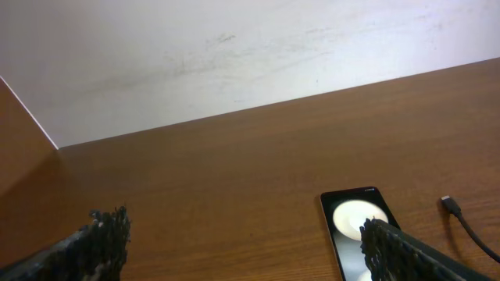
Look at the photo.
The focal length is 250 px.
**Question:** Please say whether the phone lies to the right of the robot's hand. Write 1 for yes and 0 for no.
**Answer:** 1

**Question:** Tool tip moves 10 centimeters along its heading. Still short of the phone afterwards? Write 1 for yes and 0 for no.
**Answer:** 1

